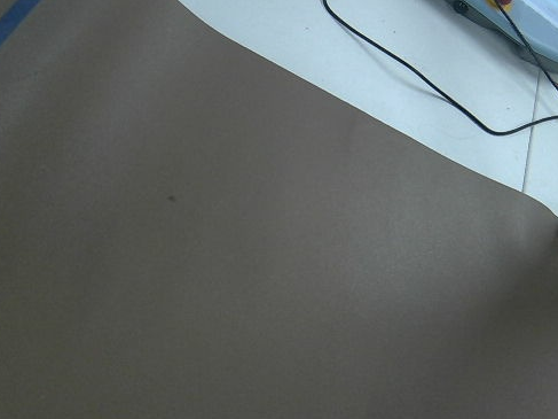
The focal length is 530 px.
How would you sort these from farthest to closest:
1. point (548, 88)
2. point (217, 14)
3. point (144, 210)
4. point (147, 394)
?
point (548, 88)
point (217, 14)
point (144, 210)
point (147, 394)

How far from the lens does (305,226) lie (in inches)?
11.81

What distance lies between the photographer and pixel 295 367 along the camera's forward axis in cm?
26.6

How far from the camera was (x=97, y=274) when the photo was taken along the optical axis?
0.835 feet

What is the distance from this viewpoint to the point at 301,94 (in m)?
0.336

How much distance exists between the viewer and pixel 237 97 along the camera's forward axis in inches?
12.58

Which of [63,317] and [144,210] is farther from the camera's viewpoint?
[144,210]

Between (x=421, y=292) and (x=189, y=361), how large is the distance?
0.453ft

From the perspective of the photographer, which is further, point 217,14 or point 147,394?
point 217,14

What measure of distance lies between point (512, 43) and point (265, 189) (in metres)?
0.444

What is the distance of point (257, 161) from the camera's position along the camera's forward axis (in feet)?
1.007

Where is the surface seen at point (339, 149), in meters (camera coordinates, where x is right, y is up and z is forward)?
(0.038, 0.037, 0.329)

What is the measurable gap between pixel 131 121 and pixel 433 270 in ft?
0.635

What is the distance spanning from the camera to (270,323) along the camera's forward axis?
272 mm

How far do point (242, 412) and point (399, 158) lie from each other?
0.599ft

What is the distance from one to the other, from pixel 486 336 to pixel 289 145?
16.2 cm

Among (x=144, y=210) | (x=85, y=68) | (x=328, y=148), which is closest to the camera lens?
(x=144, y=210)

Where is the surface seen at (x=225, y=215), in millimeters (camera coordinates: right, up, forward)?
(-29, -3, 287)

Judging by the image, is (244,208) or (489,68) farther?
(489,68)

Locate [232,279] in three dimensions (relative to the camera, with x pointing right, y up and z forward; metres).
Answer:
(-0.024, -0.036, 0.275)

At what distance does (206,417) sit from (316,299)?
81 millimetres

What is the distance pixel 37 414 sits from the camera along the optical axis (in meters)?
0.224

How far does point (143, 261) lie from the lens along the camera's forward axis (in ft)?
0.865
